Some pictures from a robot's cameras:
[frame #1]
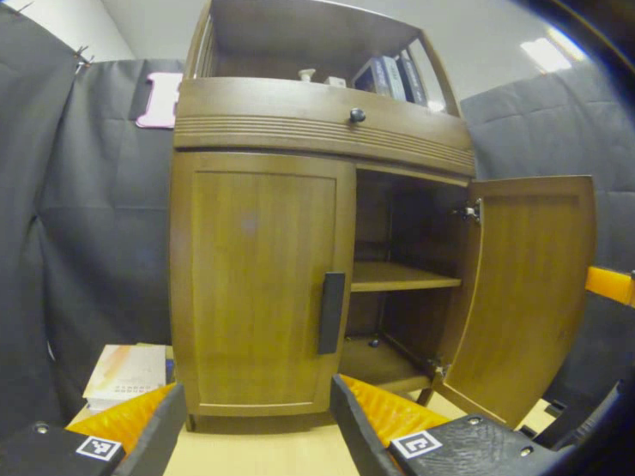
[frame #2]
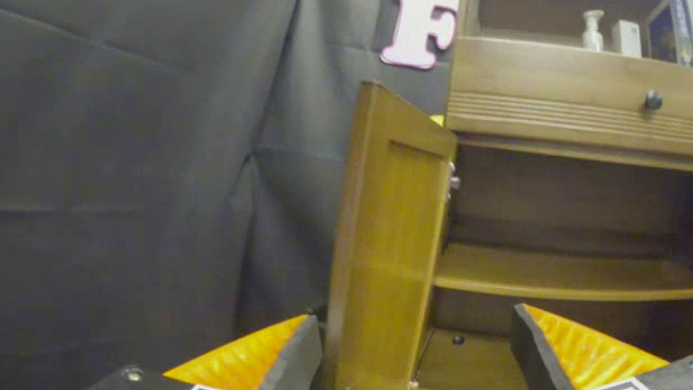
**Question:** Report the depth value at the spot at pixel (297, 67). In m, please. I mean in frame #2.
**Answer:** 1.139 metres.

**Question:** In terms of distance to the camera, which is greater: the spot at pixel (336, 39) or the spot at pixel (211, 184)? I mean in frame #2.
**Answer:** The spot at pixel (336, 39).

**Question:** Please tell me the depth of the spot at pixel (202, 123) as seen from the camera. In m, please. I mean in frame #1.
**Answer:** 0.107 metres.

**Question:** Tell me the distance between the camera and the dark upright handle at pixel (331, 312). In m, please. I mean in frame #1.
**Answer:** 0.123 metres.

